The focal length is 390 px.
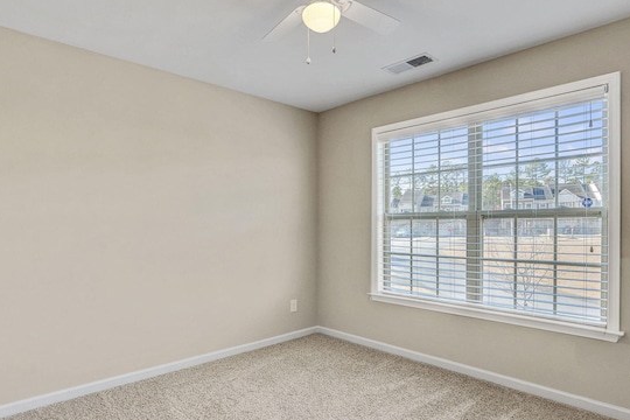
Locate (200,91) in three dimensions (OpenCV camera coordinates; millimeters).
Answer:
(-985, -1017, 3437)

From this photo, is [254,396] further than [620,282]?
Yes

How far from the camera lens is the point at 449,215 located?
322 centimetres

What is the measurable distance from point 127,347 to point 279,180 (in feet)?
6.52

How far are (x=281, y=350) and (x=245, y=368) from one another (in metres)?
0.51

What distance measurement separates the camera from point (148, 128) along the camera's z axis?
3.15m

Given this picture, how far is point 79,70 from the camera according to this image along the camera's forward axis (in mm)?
2831

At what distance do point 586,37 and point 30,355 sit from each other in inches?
163

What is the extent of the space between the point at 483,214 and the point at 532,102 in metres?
0.87

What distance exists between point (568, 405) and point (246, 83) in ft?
11.3

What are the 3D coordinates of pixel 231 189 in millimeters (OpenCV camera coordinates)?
(-761, -185, 3628)

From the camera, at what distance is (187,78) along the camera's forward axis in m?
3.36

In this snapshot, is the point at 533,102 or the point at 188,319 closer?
the point at 533,102

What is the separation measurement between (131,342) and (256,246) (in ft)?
4.32

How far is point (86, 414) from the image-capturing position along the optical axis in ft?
8.16

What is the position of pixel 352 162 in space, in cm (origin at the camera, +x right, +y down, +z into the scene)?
(39, -48, 398)

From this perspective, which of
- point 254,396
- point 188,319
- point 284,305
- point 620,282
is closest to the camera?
point 620,282

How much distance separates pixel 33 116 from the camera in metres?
2.64

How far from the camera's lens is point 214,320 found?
3.47 m

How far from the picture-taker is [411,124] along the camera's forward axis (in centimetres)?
345

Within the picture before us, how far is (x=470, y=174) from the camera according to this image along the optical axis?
3.09m

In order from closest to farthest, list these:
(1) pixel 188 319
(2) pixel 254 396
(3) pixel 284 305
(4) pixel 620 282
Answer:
1. (4) pixel 620 282
2. (2) pixel 254 396
3. (1) pixel 188 319
4. (3) pixel 284 305

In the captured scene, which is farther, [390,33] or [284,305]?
[284,305]
